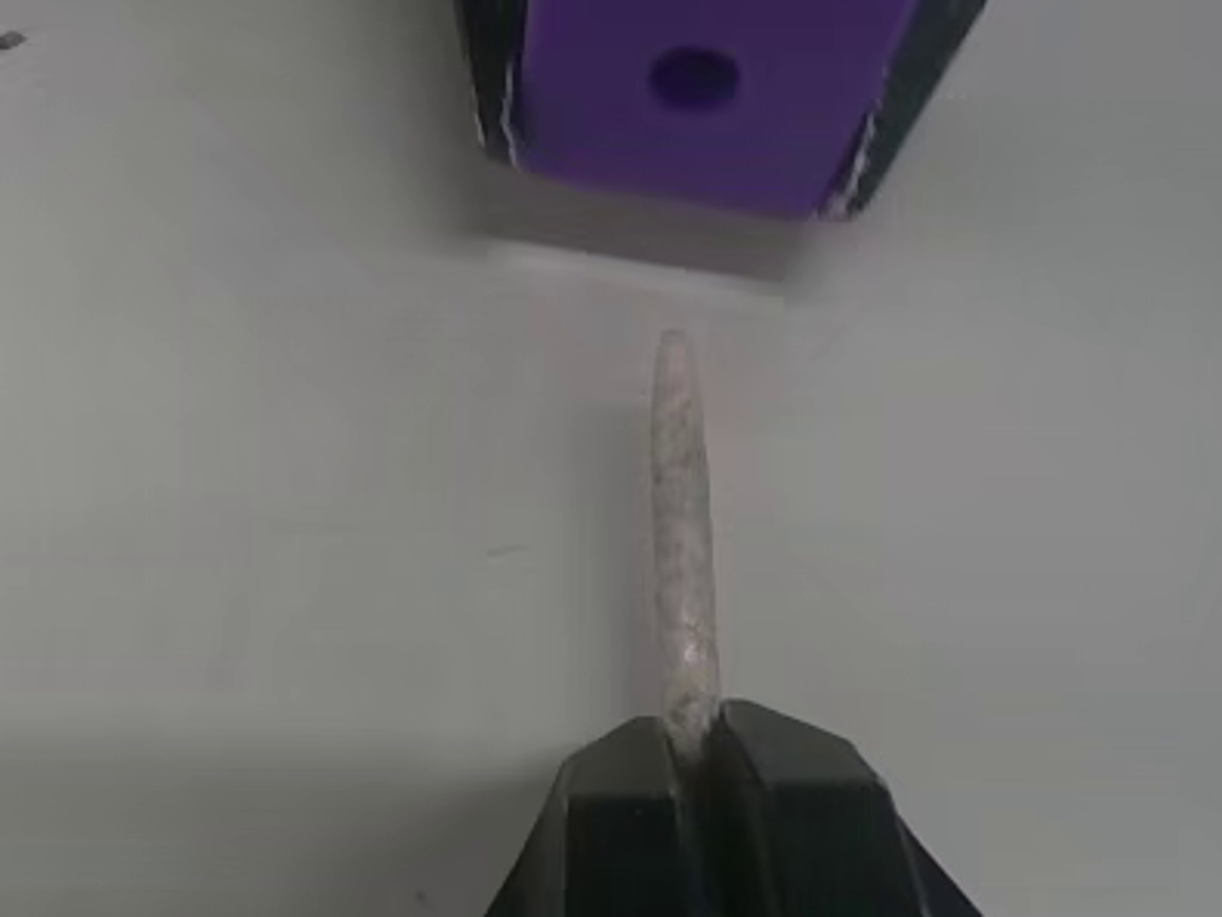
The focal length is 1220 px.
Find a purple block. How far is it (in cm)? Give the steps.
Pixel: (695, 60)
Edges: (523, 58), (890, 58)
Size in the image = 890 - 523 = 367 px
Actual size ≈ 3.0 cm
Distance = focal length × actual size / size in the image = 1220 × 3.0 / 367 = 10.0 cm
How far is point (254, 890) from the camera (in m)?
0.10
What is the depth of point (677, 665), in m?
0.10
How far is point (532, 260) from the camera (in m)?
0.12
